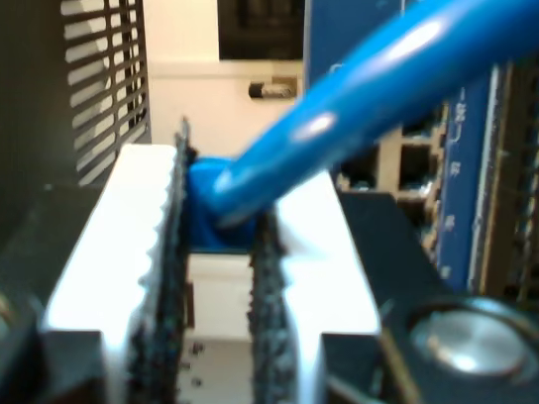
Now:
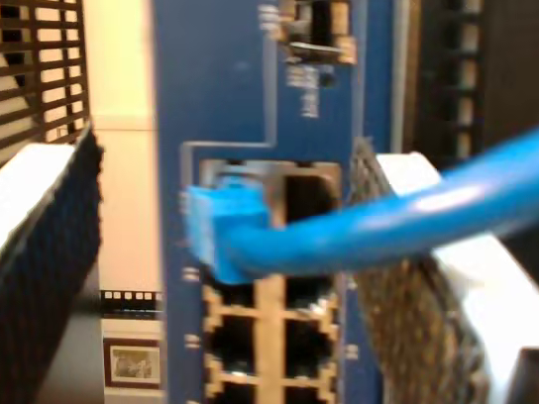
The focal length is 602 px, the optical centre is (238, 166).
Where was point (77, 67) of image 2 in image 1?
[134, 14]
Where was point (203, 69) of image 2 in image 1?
[351, 7]
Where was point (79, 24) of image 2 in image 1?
out of view
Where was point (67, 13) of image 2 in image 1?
out of view
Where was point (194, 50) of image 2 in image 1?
out of view
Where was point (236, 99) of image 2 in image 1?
[375, 29]
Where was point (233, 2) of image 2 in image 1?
out of view
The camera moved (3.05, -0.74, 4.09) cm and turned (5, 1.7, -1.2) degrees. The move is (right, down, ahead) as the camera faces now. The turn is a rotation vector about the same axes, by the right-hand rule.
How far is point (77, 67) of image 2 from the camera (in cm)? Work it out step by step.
Same point in image 1: (134, 14)
Lens distortion: small
Without the rotation = (134, 14) rotated by (-5, -1.7, 1.2) degrees = (120, 66)
Parallax in x = 120 - 77 = 43 px
Pixels from centre = 120 - 238 = -118 px
Depth = (focal length · move right - pixels from centre · move ahead) / parallax = (602 · 3.05 - (-118) · 4.09) / 43 = (1836.1 - (-482.62)) / 43 = 2318.72 / 43 = 53.9 cm
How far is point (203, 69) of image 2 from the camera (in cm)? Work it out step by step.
Same point in image 1: (351, 7)
Lens distortion: small
Without the rotation = (351, 7) rotated by (-5, -1.7, 1.2) degrees = (333, 65)
Parallax in x = 333 - 203 = 130 px
Pixels from centre = 333 - 238 = 95 px
Depth = (focal length · move right - pixels from centre · move ahead) / parallax = (602 · 3.05 - 95 · 4.09) / 130 = (1836.1 - 388.55) / 130 = 1447.55 / 130 = 11.1 cm
